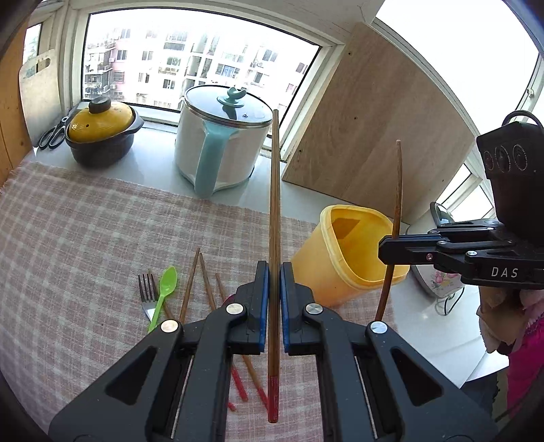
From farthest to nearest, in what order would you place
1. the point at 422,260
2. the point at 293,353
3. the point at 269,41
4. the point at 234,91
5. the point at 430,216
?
the point at 430,216
the point at 269,41
the point at 234,91
the point at 422,260
the point at 293,353

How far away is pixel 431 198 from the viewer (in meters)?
0.564

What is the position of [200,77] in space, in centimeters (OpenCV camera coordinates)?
(-18.0, -33.9, 41.5)

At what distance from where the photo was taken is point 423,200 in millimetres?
568

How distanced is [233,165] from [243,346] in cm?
31.8

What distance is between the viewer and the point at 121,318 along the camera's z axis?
0.624ft

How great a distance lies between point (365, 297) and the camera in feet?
1.186

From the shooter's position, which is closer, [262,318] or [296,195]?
[262,318]

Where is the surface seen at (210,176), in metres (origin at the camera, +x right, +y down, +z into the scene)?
(-0.091, -0.056, 0.297)

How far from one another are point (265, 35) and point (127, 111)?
339mm

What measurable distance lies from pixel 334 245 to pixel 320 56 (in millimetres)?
421

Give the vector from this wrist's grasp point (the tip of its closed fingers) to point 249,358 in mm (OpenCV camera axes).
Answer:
(-31, 154, 97)

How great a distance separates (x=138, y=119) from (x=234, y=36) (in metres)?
0.281

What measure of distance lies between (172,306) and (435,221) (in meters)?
0.577

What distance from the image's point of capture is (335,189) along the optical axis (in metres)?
0.519

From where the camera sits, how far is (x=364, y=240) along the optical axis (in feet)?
1.060

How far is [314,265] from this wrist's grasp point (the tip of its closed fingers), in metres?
0.135

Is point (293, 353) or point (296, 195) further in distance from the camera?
point (296, 195)

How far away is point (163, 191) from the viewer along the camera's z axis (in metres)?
0.336

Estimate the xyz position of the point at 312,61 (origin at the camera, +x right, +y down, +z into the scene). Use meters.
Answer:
(0.094, -0.357, 0.388)

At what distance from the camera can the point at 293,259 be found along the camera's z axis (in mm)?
320

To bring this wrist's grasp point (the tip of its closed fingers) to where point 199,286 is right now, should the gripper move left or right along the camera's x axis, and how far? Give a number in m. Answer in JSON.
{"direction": "left", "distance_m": 0.102}

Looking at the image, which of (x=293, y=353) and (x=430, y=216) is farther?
(x=430, y=216)

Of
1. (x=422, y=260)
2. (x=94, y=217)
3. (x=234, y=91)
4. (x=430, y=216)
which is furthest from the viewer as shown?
(x=430, y=216)

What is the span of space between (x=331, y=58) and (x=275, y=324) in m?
0.477

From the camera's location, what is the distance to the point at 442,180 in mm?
516

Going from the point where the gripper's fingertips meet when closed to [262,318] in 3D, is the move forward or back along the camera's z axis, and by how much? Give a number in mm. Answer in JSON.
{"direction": "back", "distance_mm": 53}
